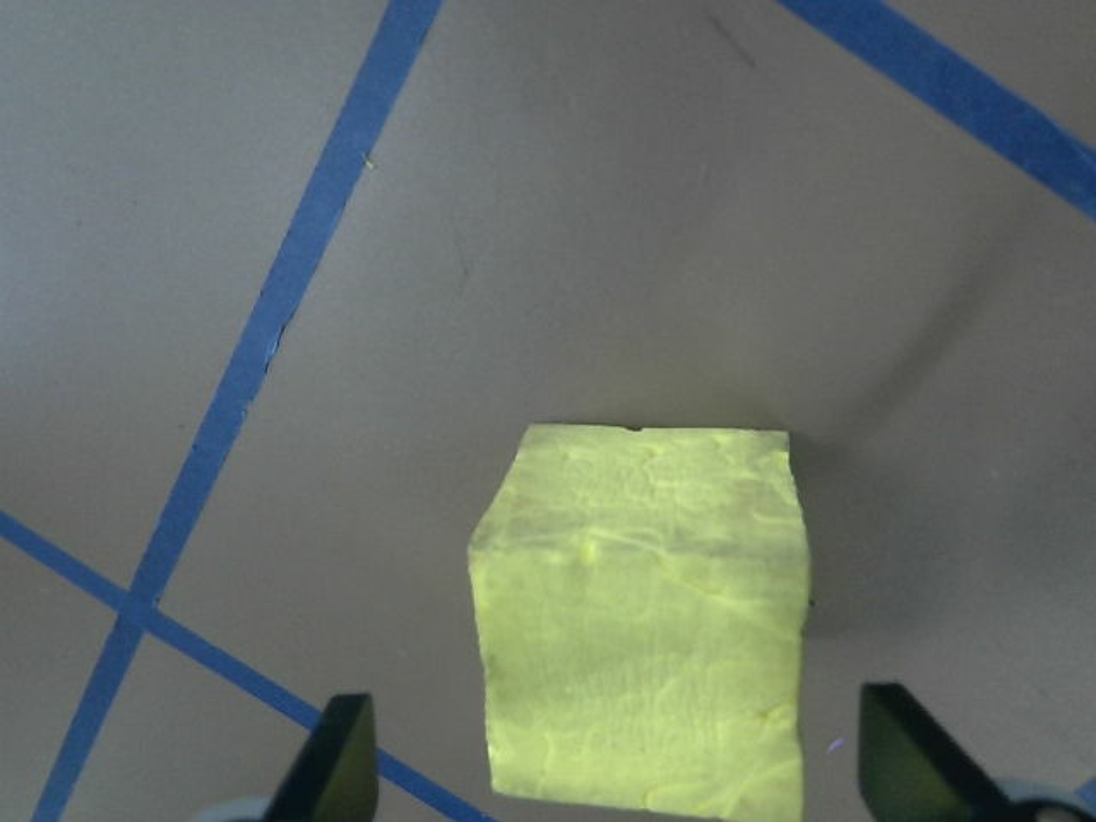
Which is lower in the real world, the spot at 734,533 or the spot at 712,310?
The spot at 712,310

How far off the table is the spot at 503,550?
6.0 centimetres

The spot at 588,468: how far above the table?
2.5 centimetres

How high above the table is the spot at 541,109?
0.0 centimetres

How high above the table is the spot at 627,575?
6.1 centimetres

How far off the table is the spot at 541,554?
6.0 centimetres

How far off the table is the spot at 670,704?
6.3 centimetres

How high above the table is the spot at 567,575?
6.2 centimetres

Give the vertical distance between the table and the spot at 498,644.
6.3 centimetres

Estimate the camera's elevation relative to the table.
17.7 centimetres

